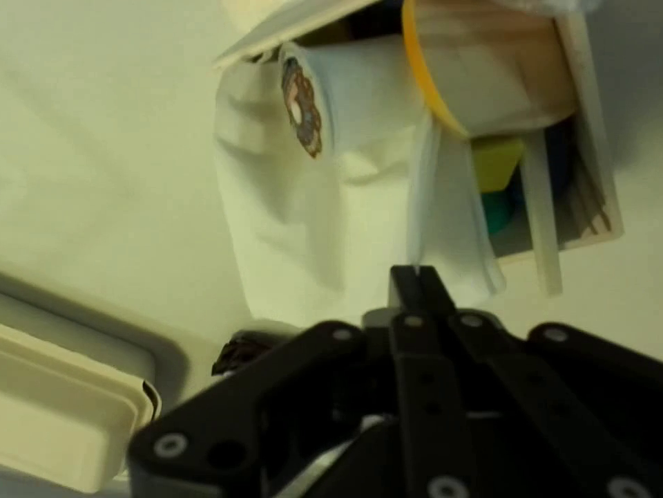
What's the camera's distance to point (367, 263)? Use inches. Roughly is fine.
~8 inches

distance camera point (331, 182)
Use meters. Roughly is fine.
~0.21 meters

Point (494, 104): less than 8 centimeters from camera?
No

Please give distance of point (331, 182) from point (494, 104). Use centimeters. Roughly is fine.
~7 centimeters

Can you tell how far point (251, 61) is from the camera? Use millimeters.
~202 millimeters

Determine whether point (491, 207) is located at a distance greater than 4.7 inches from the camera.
Yes

